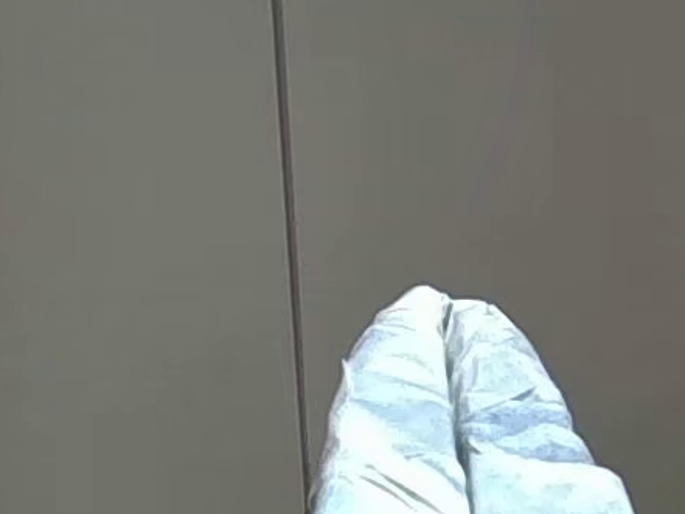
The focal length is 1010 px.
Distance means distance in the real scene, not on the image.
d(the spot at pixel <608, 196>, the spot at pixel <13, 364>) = 44.3 cm
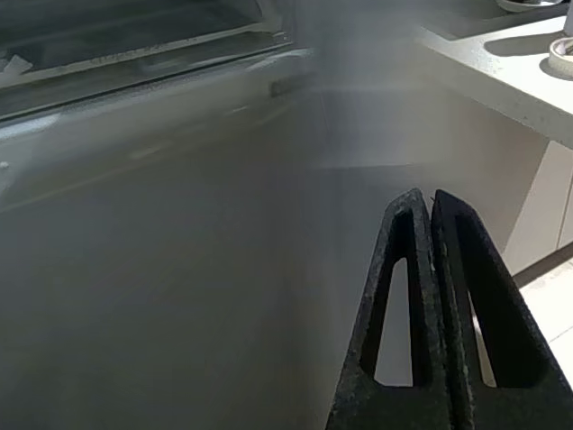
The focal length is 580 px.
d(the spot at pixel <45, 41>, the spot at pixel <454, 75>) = 44.5 cm
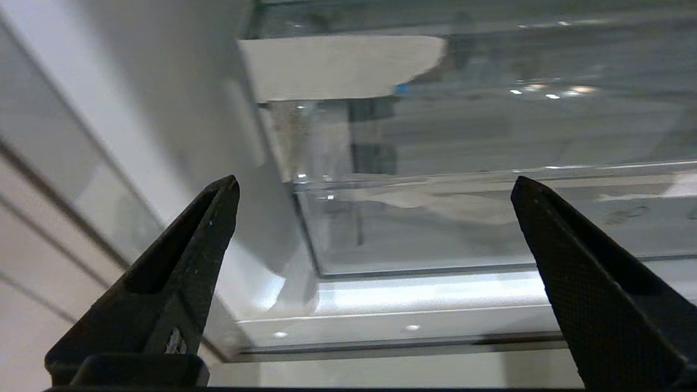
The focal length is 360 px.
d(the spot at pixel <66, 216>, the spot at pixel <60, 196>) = 1.0 cm
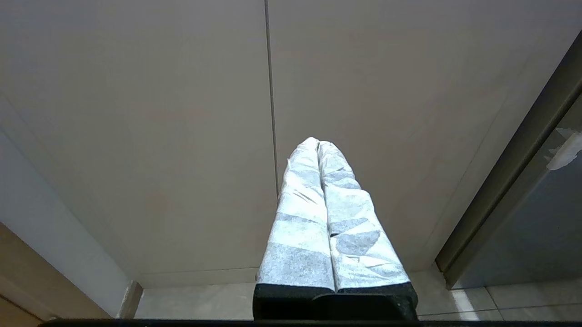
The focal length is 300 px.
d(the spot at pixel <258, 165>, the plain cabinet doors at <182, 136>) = 20.1 cm
